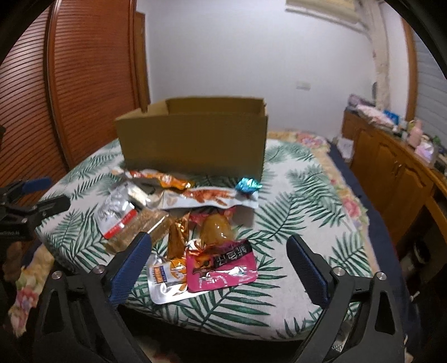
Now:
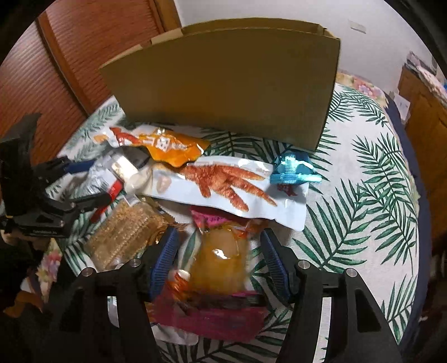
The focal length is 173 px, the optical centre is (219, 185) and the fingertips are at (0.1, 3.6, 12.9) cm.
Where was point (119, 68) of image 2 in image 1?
[129, 126]
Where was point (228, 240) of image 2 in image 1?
[221, 218]
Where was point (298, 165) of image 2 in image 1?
[250, 181]
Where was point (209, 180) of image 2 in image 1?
[201, 196]
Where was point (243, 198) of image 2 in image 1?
[223, 201]
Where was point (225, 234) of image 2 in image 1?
[218, 215]
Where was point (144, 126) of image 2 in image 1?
[148, 170]
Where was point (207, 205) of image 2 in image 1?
[203, 205]
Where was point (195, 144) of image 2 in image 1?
[186, 182]
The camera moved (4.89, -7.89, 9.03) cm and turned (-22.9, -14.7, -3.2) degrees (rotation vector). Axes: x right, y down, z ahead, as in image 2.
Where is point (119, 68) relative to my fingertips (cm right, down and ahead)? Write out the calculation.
Match in image 1: (129, 126)
Lens distortion: too large to triangulate
Estimated depth ~ 15.9 cm
Right of the camera ~ -13.1 cm
Down from the camera ~ -15.4 cm
From the fingertips = (right, down, depth) - fingertips = (-13.1, -15.4, 15.9) - (0.1, 3.6, 12.9) = (-13.2, -19.0, 3.0) cm
Between the fingers? no
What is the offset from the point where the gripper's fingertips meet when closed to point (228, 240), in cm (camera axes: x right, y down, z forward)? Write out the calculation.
Match in image 1: (221, 218)
Lens distortion: small
Corrected for the turn = (221, 218) rotated by (22.9, 14.7, 3.2) degrees = (267, 149)
Parallax in y = 149 - 240 = -91 px
Pixels from centre = 149 - 185 = -36 px
Depth = (focal length * move down - pixels from centre * move ahead) / parallax = (173 * (-7.89) - (-36) * 9.03) / (-91) = (-1364.97 - (-325.08)) / (-91) = -1039.89 / (-91) = 11.4 cm
Right of the camera ~ 0.6 cm
Down from the camera ~ 3.8 cm
From the fingertips = (right, down, depth) - fingertips = (0.6, 3.8, 11.4) - (0.1, 3.6, 12.9) = (0.5, 0.2, -1.5) cm
Between the fingers? yes
